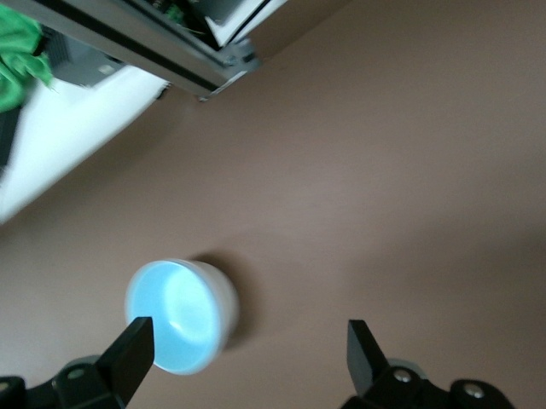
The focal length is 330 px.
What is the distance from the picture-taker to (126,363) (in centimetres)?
12.2

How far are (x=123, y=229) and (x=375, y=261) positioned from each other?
0.332 metres

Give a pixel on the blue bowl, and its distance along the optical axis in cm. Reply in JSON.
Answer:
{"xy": [182, 315], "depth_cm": 39.4}

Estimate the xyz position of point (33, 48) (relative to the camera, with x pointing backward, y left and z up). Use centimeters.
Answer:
(-45.2, 33.4, 21.7)

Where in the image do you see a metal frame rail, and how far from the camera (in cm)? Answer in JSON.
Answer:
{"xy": [162, 63], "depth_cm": 29.0}

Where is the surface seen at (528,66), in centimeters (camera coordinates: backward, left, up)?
(-27.1, -21.0, 11.6)

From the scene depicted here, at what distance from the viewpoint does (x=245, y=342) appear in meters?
0.382

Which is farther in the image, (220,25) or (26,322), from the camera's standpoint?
(26,322)

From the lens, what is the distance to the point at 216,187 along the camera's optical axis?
0.391 meters

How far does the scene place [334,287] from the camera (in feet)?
1.114

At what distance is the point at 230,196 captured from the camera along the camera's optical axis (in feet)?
1.258

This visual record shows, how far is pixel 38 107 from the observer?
0.517 meters

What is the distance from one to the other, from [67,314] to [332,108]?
488 millimetres

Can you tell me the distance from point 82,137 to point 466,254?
0.510 metres

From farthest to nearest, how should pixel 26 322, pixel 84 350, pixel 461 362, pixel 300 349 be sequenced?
pixel 26 322 > pixel 84 350 > pixel 300 349 > pixel 461 362

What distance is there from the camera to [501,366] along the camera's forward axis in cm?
28.4

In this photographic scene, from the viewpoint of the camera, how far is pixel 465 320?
0.964ft

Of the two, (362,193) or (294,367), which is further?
(294,367)

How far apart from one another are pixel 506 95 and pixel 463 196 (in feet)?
0.298
